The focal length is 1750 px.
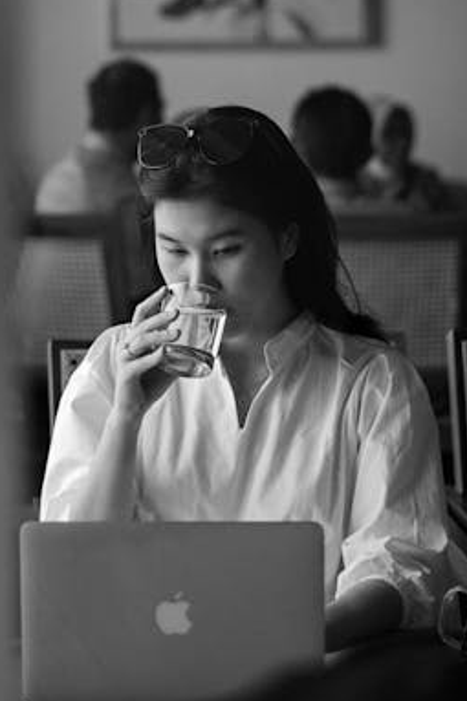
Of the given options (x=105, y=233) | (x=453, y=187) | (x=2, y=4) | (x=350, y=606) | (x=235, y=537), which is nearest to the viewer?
(x=2, y=4)

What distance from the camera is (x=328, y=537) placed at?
1846 millimetres

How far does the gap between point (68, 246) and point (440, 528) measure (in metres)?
1.54

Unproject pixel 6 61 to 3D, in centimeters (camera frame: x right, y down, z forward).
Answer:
(-7, -9, 55)

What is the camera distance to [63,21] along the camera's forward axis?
6.04 meters

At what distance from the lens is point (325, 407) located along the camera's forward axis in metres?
1.91

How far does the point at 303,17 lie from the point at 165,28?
48 cm

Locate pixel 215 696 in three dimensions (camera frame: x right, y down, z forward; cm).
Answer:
(-1, 26, 136)

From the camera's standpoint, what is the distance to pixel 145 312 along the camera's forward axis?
1.77 m

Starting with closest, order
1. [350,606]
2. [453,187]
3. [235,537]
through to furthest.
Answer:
[235,537] < [350,606] < [453,187]

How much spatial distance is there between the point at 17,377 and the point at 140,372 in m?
1.13

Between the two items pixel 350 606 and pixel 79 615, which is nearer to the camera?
pixel 79 615

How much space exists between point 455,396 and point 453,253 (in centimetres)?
85

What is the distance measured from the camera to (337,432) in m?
1.90

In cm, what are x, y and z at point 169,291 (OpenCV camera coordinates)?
(-6, -6, 178)

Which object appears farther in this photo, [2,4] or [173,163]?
[173,163]

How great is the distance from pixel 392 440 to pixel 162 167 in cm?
38

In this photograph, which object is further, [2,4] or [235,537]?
[235,537]

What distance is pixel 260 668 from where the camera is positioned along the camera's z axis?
133 centimetres

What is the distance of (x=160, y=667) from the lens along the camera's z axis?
136cm

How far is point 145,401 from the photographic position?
1778 millimetres

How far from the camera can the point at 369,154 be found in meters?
4.02

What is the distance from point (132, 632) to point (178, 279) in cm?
60
